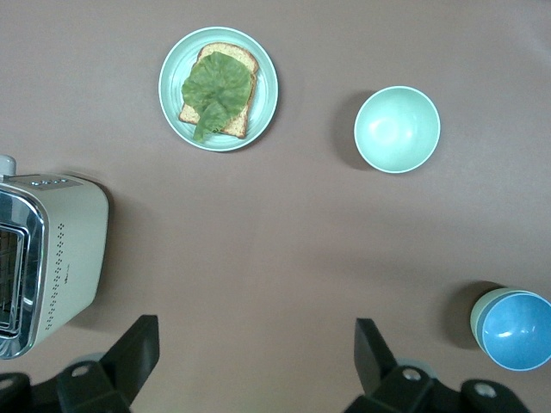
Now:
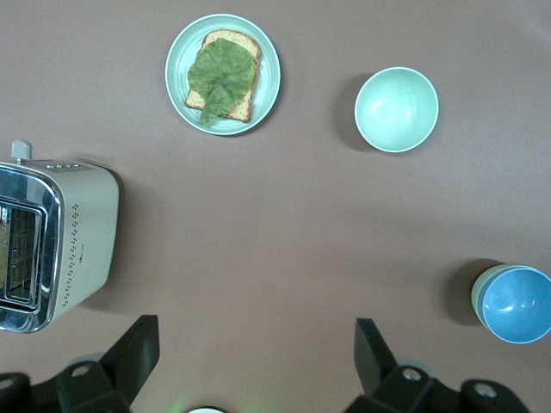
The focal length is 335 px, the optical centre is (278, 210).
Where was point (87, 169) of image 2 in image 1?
[75, 184]
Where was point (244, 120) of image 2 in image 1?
[240, 136]
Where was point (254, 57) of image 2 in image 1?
[251, 71]
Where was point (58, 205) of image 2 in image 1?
[41, 225]
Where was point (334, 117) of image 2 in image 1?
[333, 134]
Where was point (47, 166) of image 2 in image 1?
[32, 183]
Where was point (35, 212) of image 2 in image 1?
[17, 233]
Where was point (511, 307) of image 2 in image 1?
[511, 333]
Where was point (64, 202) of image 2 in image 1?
[48, 222]
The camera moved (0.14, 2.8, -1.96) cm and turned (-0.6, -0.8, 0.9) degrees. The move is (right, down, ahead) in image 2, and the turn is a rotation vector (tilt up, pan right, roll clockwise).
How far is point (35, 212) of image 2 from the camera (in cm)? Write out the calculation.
Same point in image 1: (17, 233)
Lens distortion: small
With the camera's turn undone = (17, 233) rotated by (0.6, 0.8, -0.9) degrees = (25, 233)
Disparity in y = 233 - 212 = 21 px
Pixels from centre = 233 - 210 = 23 px
Depth = (focal length * move down - pixels from centre * move ahead) / disparity = (335 * 2.8 - 23 * (-1.96)) / 21 = (938 - (-45.08)) / 21 = 983.08 / 21 = 46.8 cm
